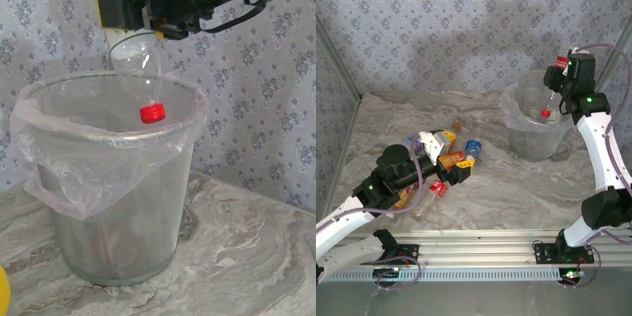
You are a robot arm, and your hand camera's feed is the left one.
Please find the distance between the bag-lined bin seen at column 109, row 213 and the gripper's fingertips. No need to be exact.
33 cm
